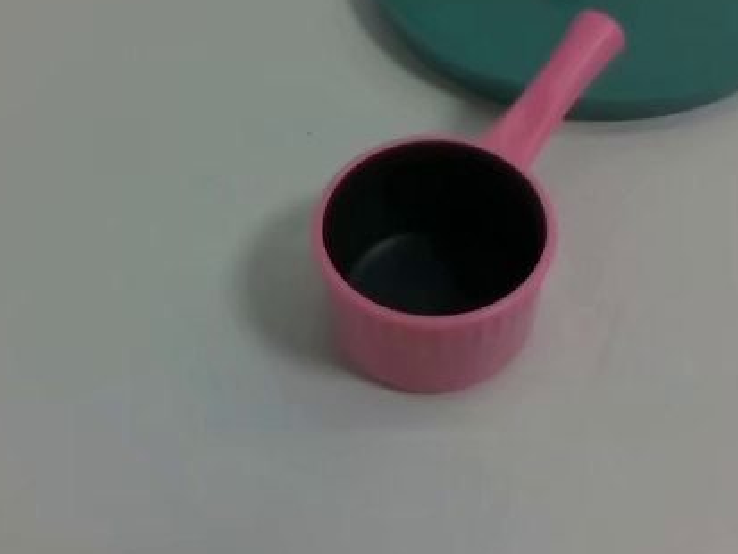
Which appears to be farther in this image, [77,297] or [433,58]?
[433,58]

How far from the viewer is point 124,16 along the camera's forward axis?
57.8cm

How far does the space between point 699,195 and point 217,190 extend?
8.48 inches

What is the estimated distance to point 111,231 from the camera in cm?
48.3

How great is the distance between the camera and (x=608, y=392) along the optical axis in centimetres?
42.5

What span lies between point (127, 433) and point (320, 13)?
26.5 cm

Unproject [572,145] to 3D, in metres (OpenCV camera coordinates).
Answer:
(0.094, -0.061, 0.509)

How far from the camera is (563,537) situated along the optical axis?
15.28 inches

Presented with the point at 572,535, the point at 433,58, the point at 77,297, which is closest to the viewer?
the point at 572,535

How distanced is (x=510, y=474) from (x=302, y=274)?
0.125 m

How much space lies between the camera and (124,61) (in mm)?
556

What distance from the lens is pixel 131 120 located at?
528 mm

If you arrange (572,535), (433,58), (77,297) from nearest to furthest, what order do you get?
(572,535) → (77,297) → (433,58)

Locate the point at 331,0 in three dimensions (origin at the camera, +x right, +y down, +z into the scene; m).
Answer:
(-0.020, -0.149, 0.584)

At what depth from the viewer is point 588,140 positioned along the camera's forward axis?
0.512 metres

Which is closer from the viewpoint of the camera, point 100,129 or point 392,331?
point 392,331

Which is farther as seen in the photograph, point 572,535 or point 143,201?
point 143,201

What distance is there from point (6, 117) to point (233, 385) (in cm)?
20.2

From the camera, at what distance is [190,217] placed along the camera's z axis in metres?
0.487

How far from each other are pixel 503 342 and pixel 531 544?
7.3cm

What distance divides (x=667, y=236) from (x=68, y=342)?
257 mm

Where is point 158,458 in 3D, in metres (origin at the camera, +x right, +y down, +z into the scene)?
(-0.080, 0.069, 0.410)

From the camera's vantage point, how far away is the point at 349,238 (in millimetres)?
434
